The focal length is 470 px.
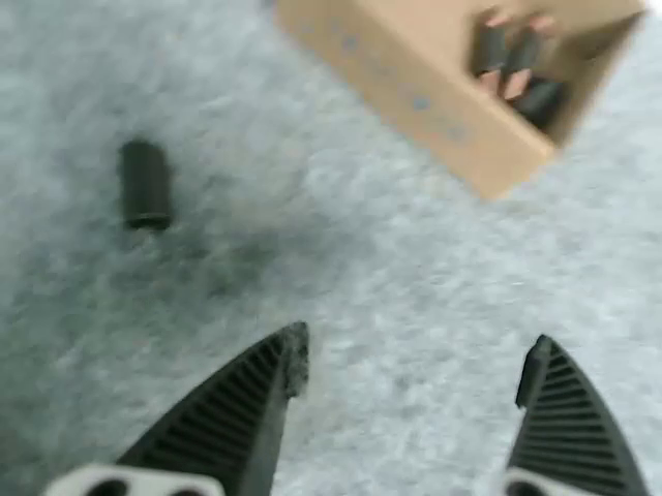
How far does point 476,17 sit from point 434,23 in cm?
3.3

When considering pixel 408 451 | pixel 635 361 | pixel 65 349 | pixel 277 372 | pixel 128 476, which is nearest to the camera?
pixel 128 476

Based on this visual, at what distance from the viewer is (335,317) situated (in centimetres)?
20.4

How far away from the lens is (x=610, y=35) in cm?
28.8

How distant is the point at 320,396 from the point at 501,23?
0.832 feet

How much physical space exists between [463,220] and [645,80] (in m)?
0.202

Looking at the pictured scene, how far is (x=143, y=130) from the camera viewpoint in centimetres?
20.8

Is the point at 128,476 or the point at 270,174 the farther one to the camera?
the point at 270,174

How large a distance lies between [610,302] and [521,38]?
0.161 metres

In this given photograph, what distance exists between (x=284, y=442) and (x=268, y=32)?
20.0cm

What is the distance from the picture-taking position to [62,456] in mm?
162

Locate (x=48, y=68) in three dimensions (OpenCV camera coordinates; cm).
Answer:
(-13.0, -7.9, 20.5)

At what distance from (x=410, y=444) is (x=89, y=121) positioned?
19.4 cm

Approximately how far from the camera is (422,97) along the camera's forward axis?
22.3cm

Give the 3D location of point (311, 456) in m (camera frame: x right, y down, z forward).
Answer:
(-0.012, 0.082, 0.184)

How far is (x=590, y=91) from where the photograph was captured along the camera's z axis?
0.773 feet

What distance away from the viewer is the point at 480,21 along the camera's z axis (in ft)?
0.966

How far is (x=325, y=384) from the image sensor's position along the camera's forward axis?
7.62 inches

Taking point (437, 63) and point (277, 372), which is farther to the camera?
point (437, 63)

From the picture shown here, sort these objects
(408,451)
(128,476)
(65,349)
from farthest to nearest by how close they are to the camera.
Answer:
(408,451)
(65,349)
(128,476)

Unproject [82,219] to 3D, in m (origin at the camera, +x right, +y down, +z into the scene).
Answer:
(-0.105, -0.012, 0.188)

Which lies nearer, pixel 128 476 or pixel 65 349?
pixel 128 476

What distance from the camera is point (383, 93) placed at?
0.776 ft
